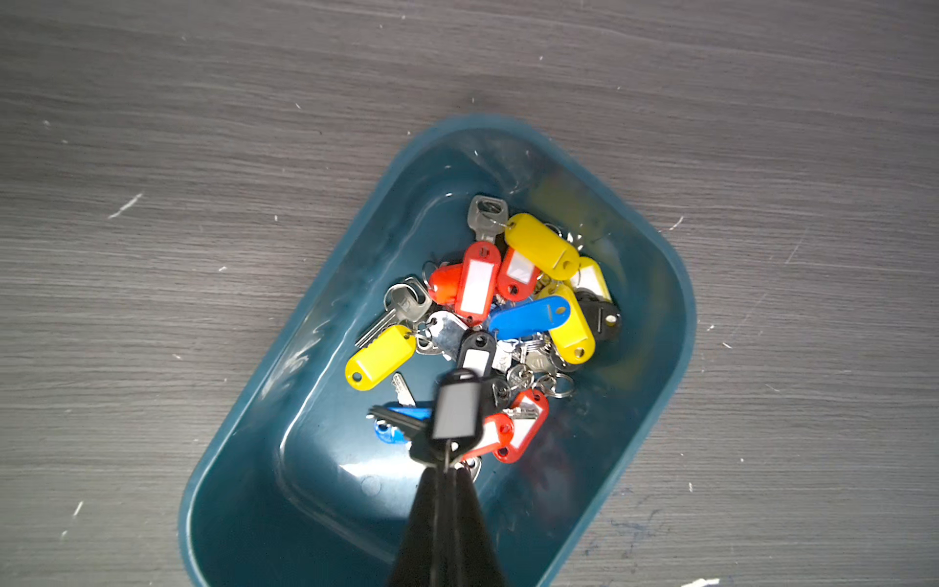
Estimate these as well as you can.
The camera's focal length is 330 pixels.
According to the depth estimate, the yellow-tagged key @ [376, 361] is 8 in from the camera.
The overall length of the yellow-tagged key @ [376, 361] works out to 2 in.
